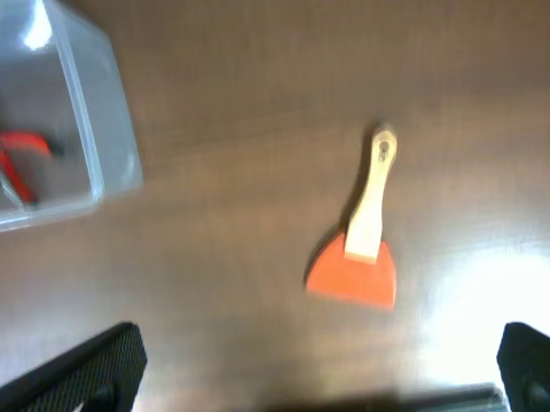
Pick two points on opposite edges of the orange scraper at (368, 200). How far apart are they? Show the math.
Actual size ≈ 18.8 cm
Endpoints: (348, 299), (383, 129)
Apparent size = √((383 - 348)² + (299 - 129)²) = 174 px
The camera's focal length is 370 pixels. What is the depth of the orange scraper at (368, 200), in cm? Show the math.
Distance = focal length · actual size / apparent size = 370 · 18.8 / 174 = 40.0 cm
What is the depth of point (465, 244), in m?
0.398
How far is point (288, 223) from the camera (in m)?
0.406
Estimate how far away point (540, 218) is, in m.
0.390
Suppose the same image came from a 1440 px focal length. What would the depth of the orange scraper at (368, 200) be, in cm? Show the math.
Distance = focal length · actual size / apparent size = 1440 · 18.8 / 174 = 155.6 cm
